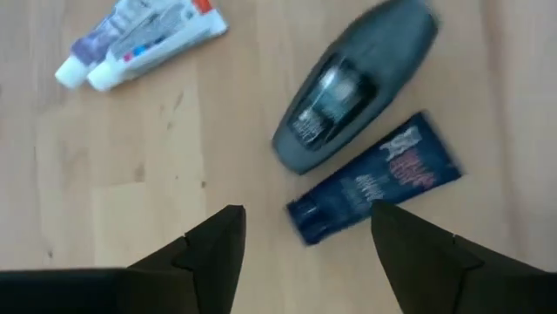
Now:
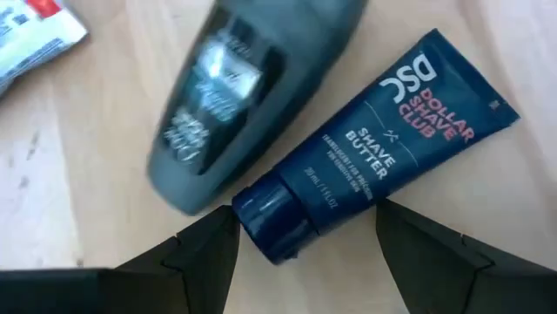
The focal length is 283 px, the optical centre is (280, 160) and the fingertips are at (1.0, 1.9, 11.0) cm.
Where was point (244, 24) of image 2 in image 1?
[348, 63]
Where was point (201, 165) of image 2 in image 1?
[316, 146]
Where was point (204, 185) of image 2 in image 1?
[314, 157]
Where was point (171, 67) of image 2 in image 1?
[284, 63]
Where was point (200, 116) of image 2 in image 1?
[318, 118]
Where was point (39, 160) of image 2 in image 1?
[183, 111]
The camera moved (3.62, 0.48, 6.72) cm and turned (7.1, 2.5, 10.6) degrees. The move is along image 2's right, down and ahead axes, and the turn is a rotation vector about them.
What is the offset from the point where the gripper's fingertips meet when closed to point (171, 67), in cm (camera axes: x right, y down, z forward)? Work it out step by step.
Match in image 1: (284, 63)
Lens distortion: small
With the camera's turn undone = (284, 63) rotated by (-7.1, -2.5, -10.6) degrees = (258, 102)
Disparity in x = 258 - 171 = 87 px
Pixels from centre = 258 - 280 = -22 px
Depth = (focal length × move right - pixels from centre × move ahead) / disparity = (283 × 3.62 - (-22) × 6.72) / 87 = (1024.46 - (-147.84)) / 87 = 1172.3 / 87 = 13.5 cm
Right of the camera = (x - centre x) × depth / focal length = (171 - 280) × 13.5 / 283 = -5.2 cm
Down from the camera = (y - centre y) × depth / focal length = (67 - 160) × 13.5 / 283 = -4.4 cm
Offset = (right, down, depth) - fingertips = (-5.2, -4.4, 13.5) - (1.0, 1.9, 11.0) = (-6.2, -6.3, 2.5) cm
Between the fingers? no
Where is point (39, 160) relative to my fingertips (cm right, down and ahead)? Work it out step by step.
Match in image 1: (183, 111)
Lens distortion: small
With the camera's turn undone = (183, 111) rotated by (-7.1, -2.5, -10.6) degrees = (166, 166)
Disparity in x = 166 - 39 = 127 px
Pixels from centre = 166 - 280 = -114 px
Depth = (focal length × move right - pixels from centre × move ahead) / disparity = (283 × 3.62 - (-114) × 6.72) / 127 = (1024.46 - (-766.08)) / 127 = 1790.54 / 127 = 14.1 cm
Right of the camera ≈ -12.2 cm
Down from the camera ≈ 0.0 cm
Offset = (right, down, depth) - fingertips = (-12.2, 0.0, 14.1) - (1.0, 1.9, 11.0) = (-13.2, -1.9, 3.1) cm
Between the fingers? no
